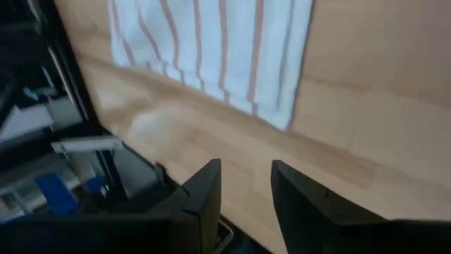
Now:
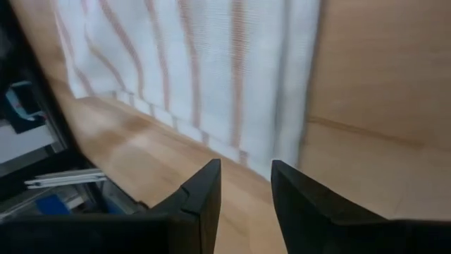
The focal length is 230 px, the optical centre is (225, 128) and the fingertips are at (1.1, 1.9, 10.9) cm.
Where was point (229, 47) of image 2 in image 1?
[252, 25]
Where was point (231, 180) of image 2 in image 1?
[243, 129]
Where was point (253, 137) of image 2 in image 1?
[263, 92]
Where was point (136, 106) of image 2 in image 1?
[168, 73]
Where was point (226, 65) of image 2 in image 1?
[248, 39]
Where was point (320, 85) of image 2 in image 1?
[310, 53]
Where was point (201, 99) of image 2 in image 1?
[226, 66]
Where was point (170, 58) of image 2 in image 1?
[204, 34]
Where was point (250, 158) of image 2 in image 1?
[260, 108]
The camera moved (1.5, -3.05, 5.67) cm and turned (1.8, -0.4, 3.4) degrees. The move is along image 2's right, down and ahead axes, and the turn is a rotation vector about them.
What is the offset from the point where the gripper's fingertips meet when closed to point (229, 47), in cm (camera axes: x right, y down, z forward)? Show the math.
Match in image 1: (252, 25)
Lens distortion: small
Corrected for the turn = (252, 25) rotated by (-1.8, 0.4, -3.4) degrees = (247, 32)
Disparity in x = 247 - 229 = 18 px
Pixels from centre = 247 - 225 = 22 px
Depth = (focal length × move right - pixels from centre × move ahead) / disparity = (230 × 1.5 - 22 × 5.67) / 18 = (345 - 124.74) / 18 = 220.26 / 18 = 12.2 cm
Right of the camera = (x - centre x) × depth / focal length = (229 - 225) × 12.2 / 230 = 0.2 cm
Down from the camera = (y - centre y) × depth / focal length = (47 - 128) × 12.2 / 230 = -4.3 cm
Offset = (right, down, depth) - fingertips = (0.2, -4.3, 12.2) - (1.1, 1.9, 10.9) = (-0.9, -6.2, 1.3) cm
Between the fingers? no
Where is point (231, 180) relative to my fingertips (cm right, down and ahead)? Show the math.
Match in image 1: (243, 129)
Lens distortion: small
Corrected for the turn = (243, 129) rotated by (-1.8, 0.4, -3.4) degrees = (245, 135)
Disparity in y = 135 - 180 = -45 px
Pixels from centre = 135 - 128 = 7 px
Depth = (focal length × move down - pixels from centre × move ahead) / disparity = (230 × (-3.05) - 7 × 5.67) / (-45) = (-701.5 - 39.69) / (-45) = -741.19 / (-45) = 16.5 cm
Right of the camera = (x - centre x) × depth / focal length = (231 - 225) × 16.5 / 230 = 0.4 cm
Down from the camera = (y - centre y) × depth / focal length = (180 - 128) × 16.5 / 230 = 3.7 cm
Offset = (right, down, depth) - fingertips = (0.4, 3.7, 16.5) - (1.1, 1.9, 10.9) = (-0.7, 1.8, 5.6) cm
Between the fingers? no
